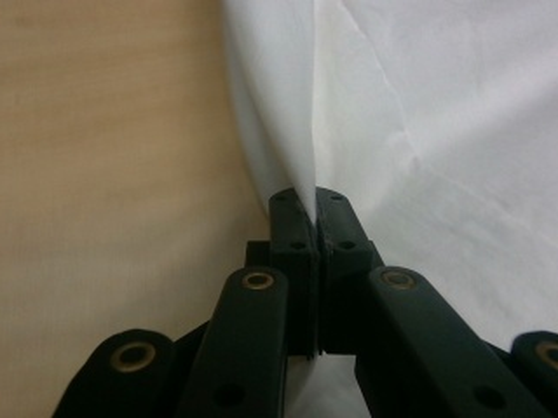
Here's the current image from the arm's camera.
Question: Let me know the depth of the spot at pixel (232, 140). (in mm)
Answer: ~141 millimeters

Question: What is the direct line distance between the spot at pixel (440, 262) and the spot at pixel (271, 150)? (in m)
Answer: ~0.073 meters

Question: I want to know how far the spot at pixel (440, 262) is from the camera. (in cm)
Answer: ~13.8 centimeters

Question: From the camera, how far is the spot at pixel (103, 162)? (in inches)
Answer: ~5.3 inches

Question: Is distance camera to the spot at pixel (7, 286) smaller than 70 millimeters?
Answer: No

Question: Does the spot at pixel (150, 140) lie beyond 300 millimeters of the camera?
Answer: No

